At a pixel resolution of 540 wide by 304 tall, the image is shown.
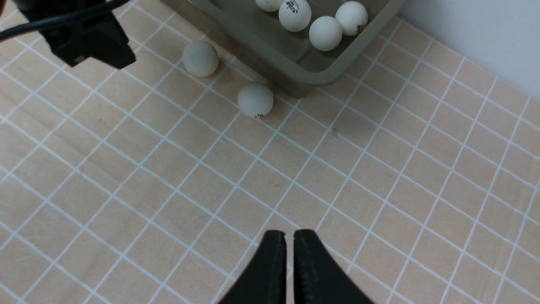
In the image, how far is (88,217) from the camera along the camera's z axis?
375 mm

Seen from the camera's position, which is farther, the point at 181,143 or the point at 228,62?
the point at 228,62

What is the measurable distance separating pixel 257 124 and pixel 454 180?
235 mm

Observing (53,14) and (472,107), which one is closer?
(53,14)

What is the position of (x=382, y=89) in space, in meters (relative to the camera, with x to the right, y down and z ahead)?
(0.129, -0.086, 0.475)

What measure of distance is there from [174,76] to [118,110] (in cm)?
7.3

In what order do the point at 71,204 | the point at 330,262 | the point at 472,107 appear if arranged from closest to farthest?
the point at 330,262, the point at 71,204, the point at 472,107

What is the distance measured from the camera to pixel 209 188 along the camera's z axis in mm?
401

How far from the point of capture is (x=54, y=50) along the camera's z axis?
0.877ft

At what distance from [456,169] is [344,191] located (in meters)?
0.138

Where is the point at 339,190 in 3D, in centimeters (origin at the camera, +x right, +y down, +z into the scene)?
(6.8, 3.5, 41.8)

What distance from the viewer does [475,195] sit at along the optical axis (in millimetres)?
437

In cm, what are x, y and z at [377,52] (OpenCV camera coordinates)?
(12.9, -13.7, 49.5)

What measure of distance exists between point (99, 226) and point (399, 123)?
0.348 m

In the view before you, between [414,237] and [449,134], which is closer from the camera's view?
[414,237]

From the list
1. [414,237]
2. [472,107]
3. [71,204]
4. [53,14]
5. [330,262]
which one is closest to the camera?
[330,262]

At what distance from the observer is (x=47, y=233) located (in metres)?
0.365

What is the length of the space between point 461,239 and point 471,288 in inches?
1.98

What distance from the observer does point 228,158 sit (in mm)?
416

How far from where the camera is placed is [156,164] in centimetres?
40.3

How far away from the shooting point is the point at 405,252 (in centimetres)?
40.2

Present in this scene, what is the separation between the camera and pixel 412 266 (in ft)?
1.305

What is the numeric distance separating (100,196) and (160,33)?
0.208 m
